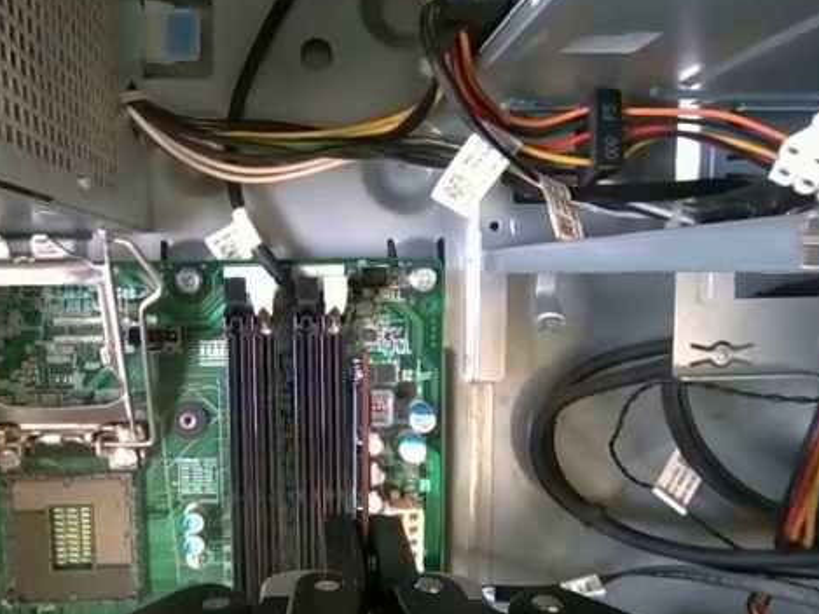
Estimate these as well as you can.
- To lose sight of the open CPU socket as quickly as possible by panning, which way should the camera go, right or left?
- right
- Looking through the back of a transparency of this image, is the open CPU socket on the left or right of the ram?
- right
